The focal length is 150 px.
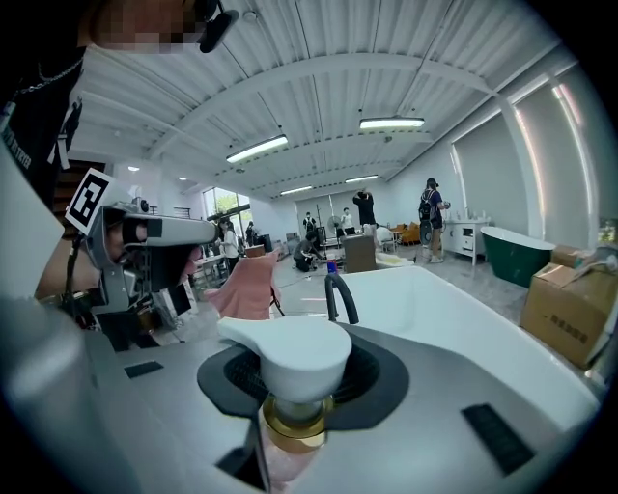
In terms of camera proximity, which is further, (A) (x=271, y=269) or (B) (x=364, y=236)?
(B) (x=364, y=236)

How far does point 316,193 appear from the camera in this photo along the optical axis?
16.601 feet

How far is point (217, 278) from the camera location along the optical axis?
121.92 inches

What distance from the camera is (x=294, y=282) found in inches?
111.90

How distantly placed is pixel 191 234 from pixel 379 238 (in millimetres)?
4308

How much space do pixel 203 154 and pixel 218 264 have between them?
2455mm

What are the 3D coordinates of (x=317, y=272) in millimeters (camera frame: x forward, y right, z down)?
(3197, 242, 495)

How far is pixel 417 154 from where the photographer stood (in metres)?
3.05

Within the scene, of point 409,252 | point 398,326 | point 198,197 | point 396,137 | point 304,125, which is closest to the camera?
point 398,326

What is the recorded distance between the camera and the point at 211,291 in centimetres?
117.2

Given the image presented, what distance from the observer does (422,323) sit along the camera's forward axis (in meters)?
0.84

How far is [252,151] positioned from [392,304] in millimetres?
2955

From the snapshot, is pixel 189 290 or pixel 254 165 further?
pixel 254 165

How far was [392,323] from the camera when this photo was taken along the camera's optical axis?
3.384ft

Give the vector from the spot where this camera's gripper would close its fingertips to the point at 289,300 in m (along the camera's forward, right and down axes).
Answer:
(2.015, -0.249, 0.704)

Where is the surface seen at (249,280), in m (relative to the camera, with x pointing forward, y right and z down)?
(1.114, -0.453, 0.241)

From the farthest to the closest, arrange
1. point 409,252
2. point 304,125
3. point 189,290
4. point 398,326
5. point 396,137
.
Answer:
point 409,252, point 396,137, point 304,125, point 189,290, point 398,326

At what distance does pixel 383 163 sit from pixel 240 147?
425.1 centimetres

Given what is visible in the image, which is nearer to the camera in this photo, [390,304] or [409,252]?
[390,304]

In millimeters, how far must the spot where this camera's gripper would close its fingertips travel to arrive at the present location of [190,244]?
141

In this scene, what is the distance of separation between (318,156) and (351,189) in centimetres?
210.4

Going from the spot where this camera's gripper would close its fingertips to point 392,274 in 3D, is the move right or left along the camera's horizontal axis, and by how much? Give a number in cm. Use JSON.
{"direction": "right", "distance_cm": 67.0}

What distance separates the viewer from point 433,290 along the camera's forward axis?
75.3cm

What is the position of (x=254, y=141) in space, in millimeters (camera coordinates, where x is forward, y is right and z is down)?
(2339, -994, -2097)

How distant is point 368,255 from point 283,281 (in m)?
1.80

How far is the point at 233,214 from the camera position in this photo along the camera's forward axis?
5152mm

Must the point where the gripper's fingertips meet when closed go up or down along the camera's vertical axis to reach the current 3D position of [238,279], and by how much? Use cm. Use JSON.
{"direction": "down", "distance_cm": 17.4}
